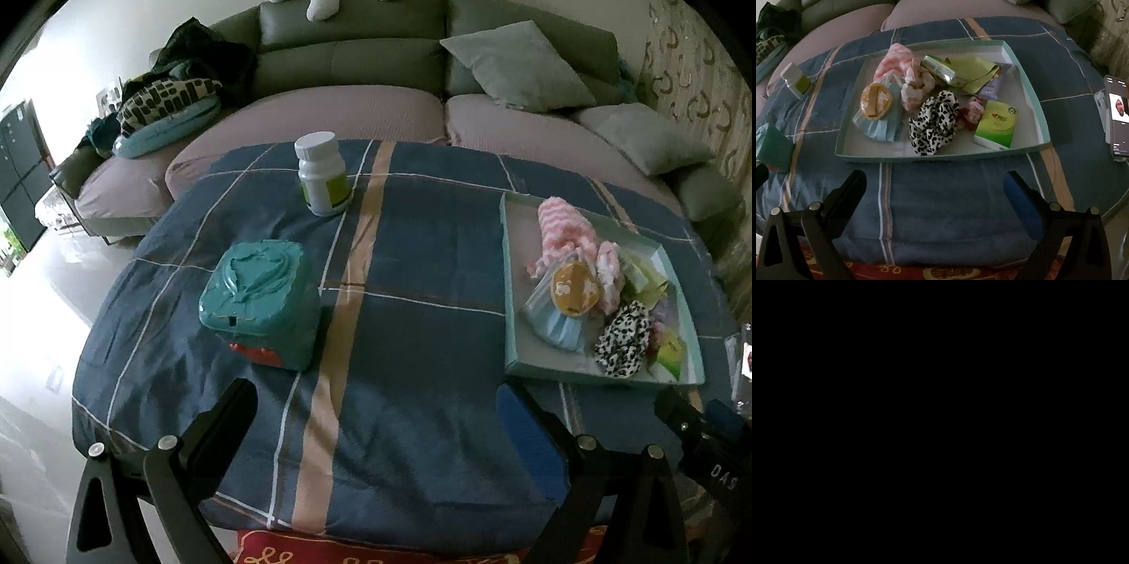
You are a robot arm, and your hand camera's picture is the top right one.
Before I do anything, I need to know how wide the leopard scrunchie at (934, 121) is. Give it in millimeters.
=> 77
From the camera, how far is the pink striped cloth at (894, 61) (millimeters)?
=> 256
